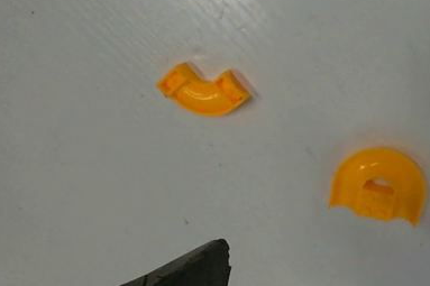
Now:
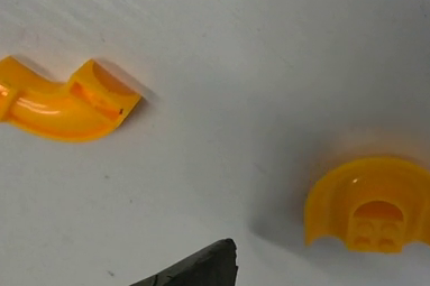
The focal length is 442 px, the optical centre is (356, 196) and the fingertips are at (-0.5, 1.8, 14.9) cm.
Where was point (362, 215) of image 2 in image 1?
[367, 188]
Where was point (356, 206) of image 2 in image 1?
[364, 182]
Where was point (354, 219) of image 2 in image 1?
[361, 191]
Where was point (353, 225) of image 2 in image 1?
[360, 196]
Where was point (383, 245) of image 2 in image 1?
[378, 213]
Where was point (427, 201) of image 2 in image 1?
[410, 183]
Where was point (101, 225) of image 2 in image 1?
[195, 181]
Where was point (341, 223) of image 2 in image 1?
[353, 195]
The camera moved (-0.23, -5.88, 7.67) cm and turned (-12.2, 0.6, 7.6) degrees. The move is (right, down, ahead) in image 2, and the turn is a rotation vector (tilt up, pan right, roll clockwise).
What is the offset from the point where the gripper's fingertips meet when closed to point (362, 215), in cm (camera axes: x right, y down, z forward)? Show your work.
Match in image 1: (367, 188)
Lens distortion: small
With the camera's turn undone = (367, 188) rotated by (12.2, -0.6, -7.6) degrees = (355, 91)
Disparity in y = 91 - 215 = -124 px
Pixels from centre = 91 - 196 = -105 px
Depth = (focal length * move down - pixels from centre * move ahead) / disparity = (442 * (-5.88) - (-105) * 7.67) / (-124) = (-2598.96 - (-805.35)) / (-124) = -1793.61 / (-124) = 14.5 cm
Right of the camera = (x - centre x) * depth / focal length = (362 - 356) * 14.5 / 442 = 0.2 cm
Down from the camera = (y - centre y) * depth / focal length = (215 - 196) * 14.5 / 442 = 0.6 cm
Offset = (right, down, depth) - fingertips = (0.2, 0.6, 14.5) - (-0.5, 1.8, 14.9) = (0.7, -1.2, -0.4) cm
Would the fingertips close on that exact spot? maybe
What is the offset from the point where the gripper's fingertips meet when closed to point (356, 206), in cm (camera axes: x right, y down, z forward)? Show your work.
Match in image 1: (364, 182)
Lens distortion: small
With the camera's turn undone = (364, 182) rotated by (12.2, -0.6, -7.6) degrees = (351, 85)
Disparity in y = 85 - 206 = -121 px
Pixels from centre = 85 - 196 = -111 px
Depth = (focal length * move down - pixels from centre * move ahead) / disparity = (442 * (-5.88) - (-111) * 7.67) / (-121) = (-2598.96 - (-851.37)) / (-121) = -1747.59 / (-121) = 14.4 cm
Right of the camera = (x - centre x) * depth / focal length = (356 - 356) * 14.4 / 442 = 0.0 cm
Down from the camera = (y - centre y) * depth / focal length = (206 - 196) * 14.4 / 442 = 0.3 cm
Offset = (right, down, depth) - fingertips = (0.0, 0.3, 14.4) - (-0.5, 1.8, 14.9) = (0.5, -1.5, -0.5) cm
Would the fingertips close on that exact spot? maybe
